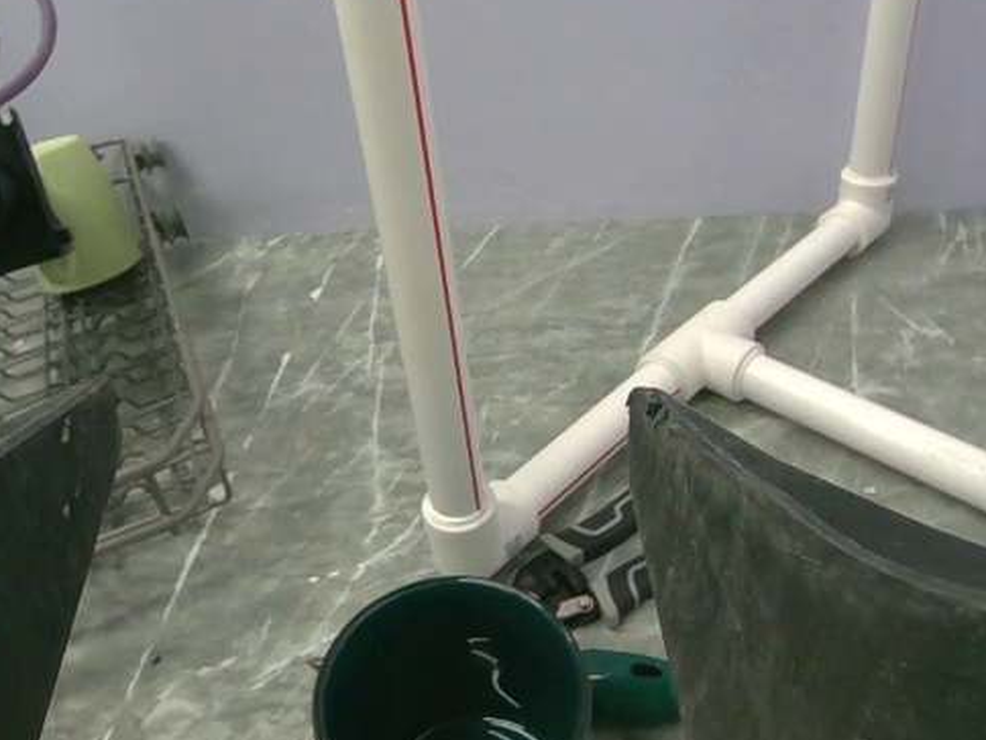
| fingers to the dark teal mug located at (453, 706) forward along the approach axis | 1.7 cm |
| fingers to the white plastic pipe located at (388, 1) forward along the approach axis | 15.1 cm |
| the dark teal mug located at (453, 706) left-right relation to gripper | right |
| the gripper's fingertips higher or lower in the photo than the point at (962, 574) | higher |
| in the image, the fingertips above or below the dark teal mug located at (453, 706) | above |
